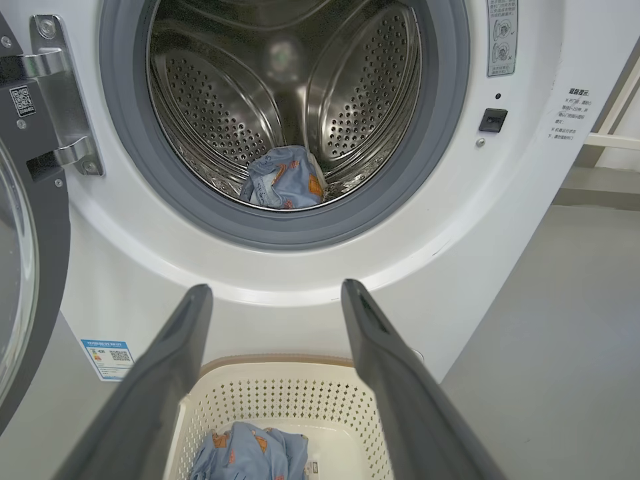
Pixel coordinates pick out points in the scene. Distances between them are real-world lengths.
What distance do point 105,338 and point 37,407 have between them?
19.1 cm

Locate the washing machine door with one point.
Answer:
[47, 267]

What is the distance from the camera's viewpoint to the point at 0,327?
0.179m

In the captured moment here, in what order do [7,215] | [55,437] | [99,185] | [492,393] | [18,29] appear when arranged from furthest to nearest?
1. [492,393]
2. [55,437]
3. [99,185]
4. [18,29]
5. [7,215]

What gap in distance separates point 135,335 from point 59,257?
0.196m

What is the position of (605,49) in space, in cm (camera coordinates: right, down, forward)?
(23.4, -15.7, 27.4)

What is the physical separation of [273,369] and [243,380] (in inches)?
1.82

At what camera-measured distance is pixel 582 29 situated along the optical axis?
264 mm

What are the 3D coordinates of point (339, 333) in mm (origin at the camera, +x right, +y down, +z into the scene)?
(25, 129, 460)

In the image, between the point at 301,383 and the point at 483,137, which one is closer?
the point at 483,137

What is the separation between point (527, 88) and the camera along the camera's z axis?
304 millimetres

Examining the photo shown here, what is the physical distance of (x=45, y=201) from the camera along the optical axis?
0.795 ft

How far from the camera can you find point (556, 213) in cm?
117.3

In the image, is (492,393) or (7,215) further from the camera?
(492,393)

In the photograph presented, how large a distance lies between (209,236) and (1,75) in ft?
0.741

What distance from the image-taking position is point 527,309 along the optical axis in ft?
2.555

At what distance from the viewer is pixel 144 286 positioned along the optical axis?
37.4 cm

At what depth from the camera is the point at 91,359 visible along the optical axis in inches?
17.73
